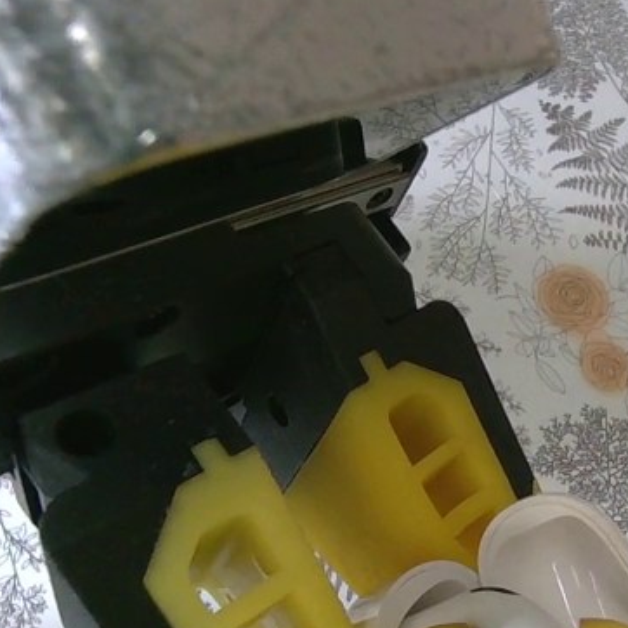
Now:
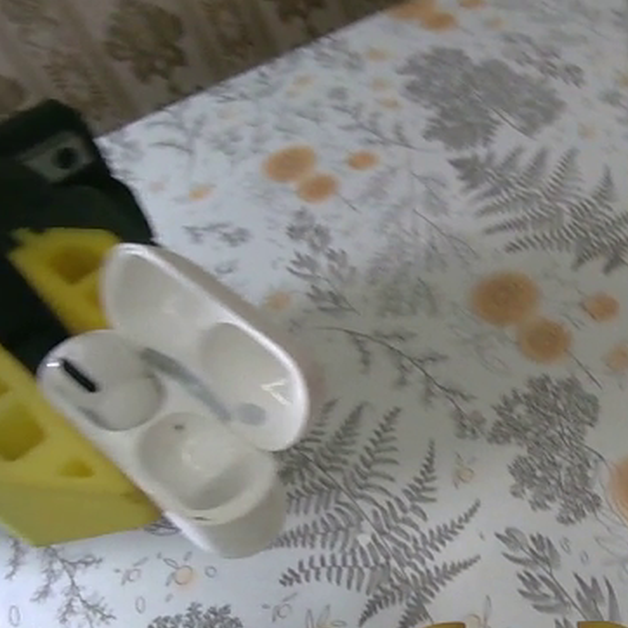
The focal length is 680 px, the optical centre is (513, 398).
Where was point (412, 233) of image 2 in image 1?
[484, 179]
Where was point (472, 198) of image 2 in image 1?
[559, 161]
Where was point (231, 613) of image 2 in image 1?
hidden
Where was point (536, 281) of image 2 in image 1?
[610, 291]
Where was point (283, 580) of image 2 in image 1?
hidden
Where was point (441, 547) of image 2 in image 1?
hidden
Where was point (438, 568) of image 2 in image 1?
hidden
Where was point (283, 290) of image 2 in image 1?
hidden
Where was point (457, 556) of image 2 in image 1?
hidden
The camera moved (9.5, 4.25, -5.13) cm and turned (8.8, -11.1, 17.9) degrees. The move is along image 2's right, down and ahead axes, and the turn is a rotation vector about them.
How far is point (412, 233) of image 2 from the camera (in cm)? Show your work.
Same point in image 1: (484, 179)
Lens distortion: small
Without the rotation = (484, 179) rotated by (-8.8, 11.1, -17.9) degrees = (565, 287)
Parallax in x = 565 - 412 = 153 px
Pixels from centre = 565 - 513 = 52 px
Depth = (focal length * move right - pixels from centre * move ahead) / parallax = (680 * 9.5 - 52 * (-5.13)) / 153 = (6460 - (-266.76)) / 153 = 6726.76 / 153 = 44.0 cm
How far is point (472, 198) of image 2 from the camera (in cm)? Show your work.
Same point in image 1: (559, 161)
Lens distortion: small
Without the rotation = (559, 161) rotated by (-8.8, 11.1, -17.9) degrees = (629, 245)
Parallax in x = 629 - 472 = 157 px
Pixels from centre = 629 - 513 = 116 px
Depth = (focal length * move right - pixels from centre * move ahead) / parallax = (680 * 9.5 - 116 * (-5.13)) / 157 = (6460 - (-595.08)) / 157 = 7055.08 / 157 = 44.9 cm
